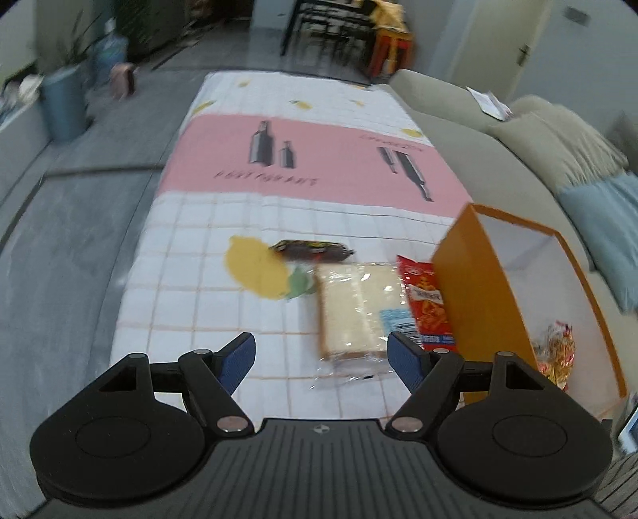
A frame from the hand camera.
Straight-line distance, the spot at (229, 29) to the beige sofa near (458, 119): 175.5 in.
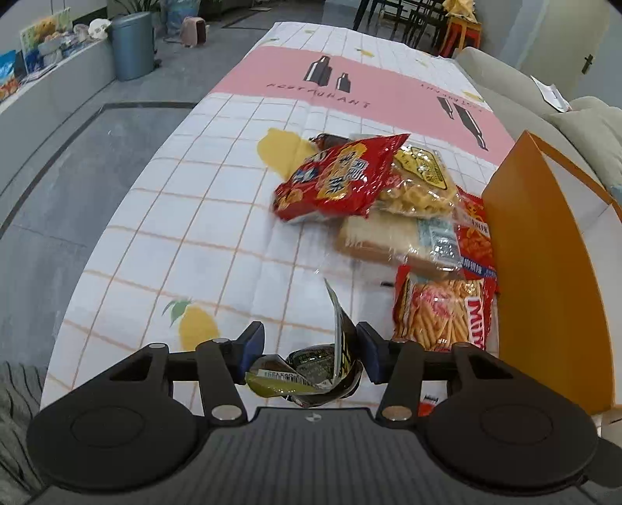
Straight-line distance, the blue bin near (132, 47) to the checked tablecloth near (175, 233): 64.4 in.
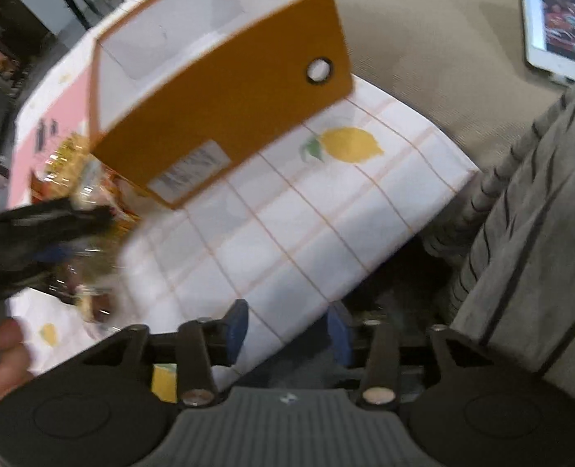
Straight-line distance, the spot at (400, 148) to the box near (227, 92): 5.6 in.
